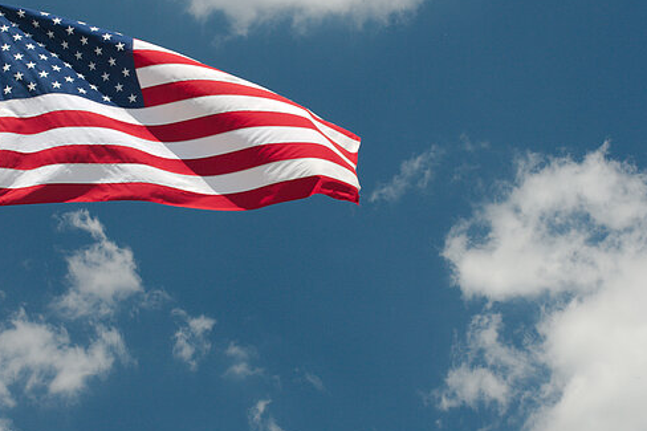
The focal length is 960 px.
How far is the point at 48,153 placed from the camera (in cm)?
1665

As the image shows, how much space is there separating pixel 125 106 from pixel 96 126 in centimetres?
96

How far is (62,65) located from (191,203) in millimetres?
3589

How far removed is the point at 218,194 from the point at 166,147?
4.42ft

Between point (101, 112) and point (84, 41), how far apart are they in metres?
1.46

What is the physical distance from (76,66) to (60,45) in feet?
1.65

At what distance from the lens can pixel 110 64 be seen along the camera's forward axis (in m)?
18.2

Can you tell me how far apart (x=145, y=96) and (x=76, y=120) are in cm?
163

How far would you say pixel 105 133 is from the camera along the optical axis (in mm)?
17619

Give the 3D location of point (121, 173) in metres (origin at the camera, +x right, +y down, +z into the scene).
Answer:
(-3.72, -0.78, 17.44)

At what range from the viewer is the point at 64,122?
17209 mm

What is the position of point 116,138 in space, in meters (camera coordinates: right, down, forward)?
(-3.88, -1.44, 17.73)

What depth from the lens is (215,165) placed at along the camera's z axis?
60.7 feet

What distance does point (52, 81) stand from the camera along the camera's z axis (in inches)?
689

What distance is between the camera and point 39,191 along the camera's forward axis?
53.4 ft

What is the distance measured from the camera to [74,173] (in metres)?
16.8

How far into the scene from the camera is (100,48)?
1807 cm

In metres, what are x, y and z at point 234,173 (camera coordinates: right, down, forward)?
(-1.74, -0.82, 18.58)
